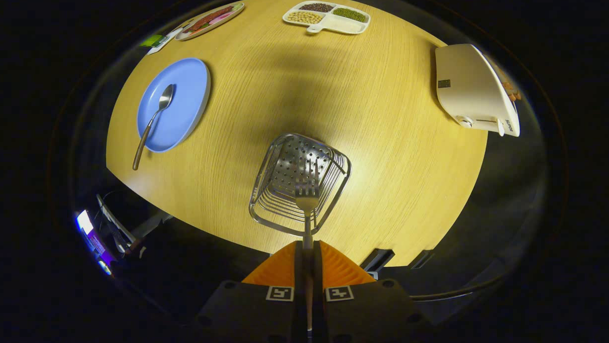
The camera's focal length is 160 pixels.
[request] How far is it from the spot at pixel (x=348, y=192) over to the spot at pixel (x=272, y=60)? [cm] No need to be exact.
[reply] approx 28 centimeters
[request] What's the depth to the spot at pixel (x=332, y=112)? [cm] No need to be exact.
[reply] I'd estimate 22 centimeters.
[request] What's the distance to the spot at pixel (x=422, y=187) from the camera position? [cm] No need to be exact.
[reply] Around 25 centimeters.
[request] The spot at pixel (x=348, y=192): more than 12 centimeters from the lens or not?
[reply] Yep.
